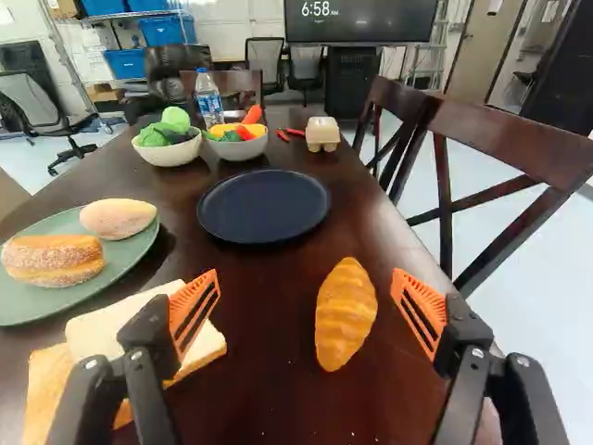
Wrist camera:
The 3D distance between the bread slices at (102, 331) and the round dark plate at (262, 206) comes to 0.3 metres.
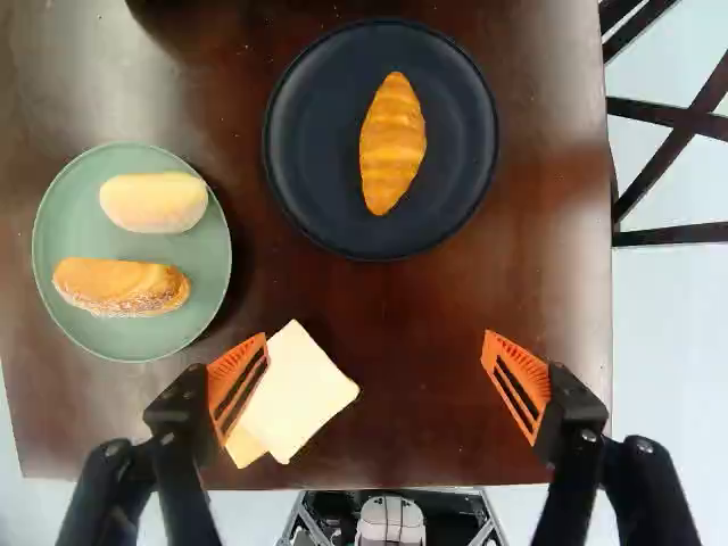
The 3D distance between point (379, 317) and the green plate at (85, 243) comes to 0.4 metres.
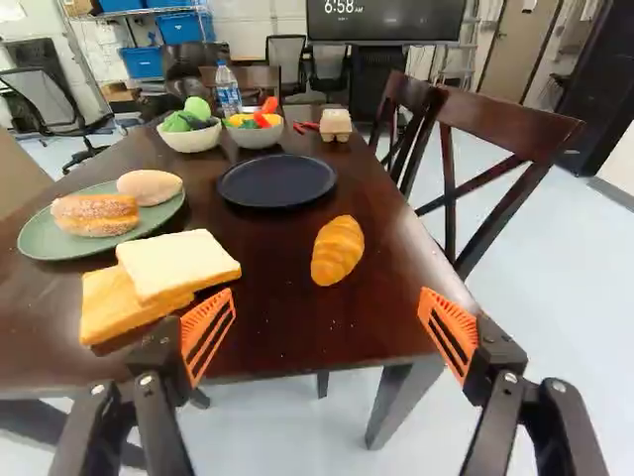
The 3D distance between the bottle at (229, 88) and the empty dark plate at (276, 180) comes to 0.3 metres.
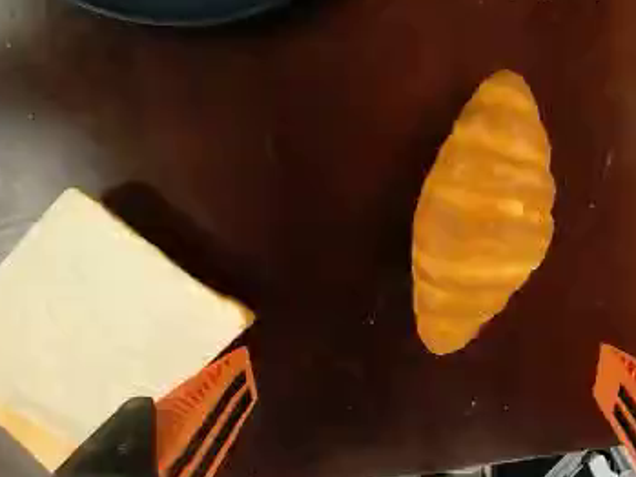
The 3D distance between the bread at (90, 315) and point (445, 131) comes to 0.2 metres.
